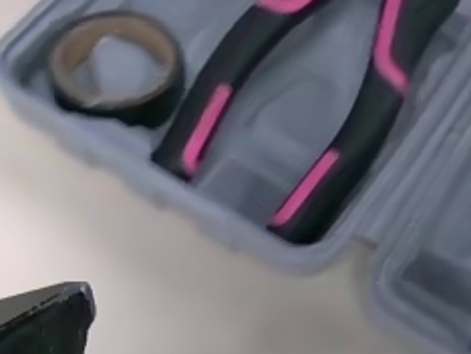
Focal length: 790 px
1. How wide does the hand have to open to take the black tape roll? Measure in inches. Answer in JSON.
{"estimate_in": 1.7}
